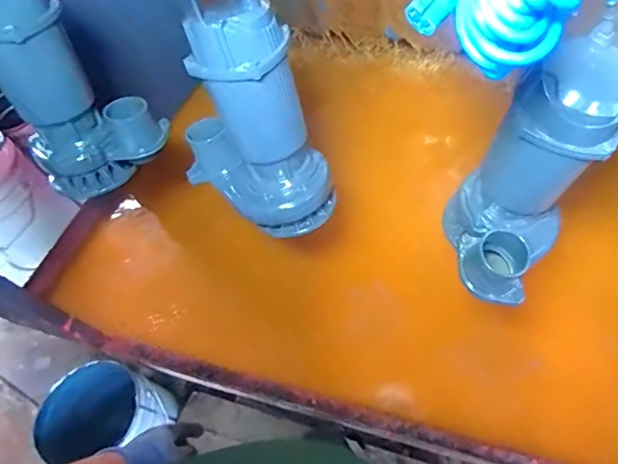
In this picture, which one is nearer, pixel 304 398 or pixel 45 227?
pixel 304 398

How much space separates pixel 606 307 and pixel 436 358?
467 mm

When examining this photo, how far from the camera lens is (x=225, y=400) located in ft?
5.13

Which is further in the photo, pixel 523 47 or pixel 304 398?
pixel 304 398

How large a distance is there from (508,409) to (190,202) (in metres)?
1.13

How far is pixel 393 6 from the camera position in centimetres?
135.5

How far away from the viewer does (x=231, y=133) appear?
81.5 cm

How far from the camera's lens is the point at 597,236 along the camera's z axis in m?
1.13

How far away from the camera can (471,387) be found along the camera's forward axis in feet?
3.93

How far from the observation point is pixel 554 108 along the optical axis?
18.84 inches

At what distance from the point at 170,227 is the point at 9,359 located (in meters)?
0.90

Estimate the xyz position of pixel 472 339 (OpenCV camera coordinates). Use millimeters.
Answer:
(457, 297, 1245)

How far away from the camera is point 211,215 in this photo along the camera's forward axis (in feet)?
5.22

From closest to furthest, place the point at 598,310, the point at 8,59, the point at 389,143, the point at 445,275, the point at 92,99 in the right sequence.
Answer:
the point at 8,59, the point at 92,99, the point at 598,310, the point at 445,275, the point at 389,143

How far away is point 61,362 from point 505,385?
63.68 inches

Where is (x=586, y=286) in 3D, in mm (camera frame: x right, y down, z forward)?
(718, 141, 1107)

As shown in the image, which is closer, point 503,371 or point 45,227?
point 503,371

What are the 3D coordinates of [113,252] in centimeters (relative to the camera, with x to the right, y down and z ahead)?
(-60.5, 5.6, 160.3)

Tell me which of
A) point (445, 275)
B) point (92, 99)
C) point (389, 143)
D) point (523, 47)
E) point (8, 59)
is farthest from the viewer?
point (389, 143)

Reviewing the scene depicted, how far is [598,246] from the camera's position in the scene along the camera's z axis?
1.12 m

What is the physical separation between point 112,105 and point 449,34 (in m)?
1.04

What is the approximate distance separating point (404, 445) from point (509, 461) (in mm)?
535

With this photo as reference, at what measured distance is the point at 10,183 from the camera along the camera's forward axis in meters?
1.45
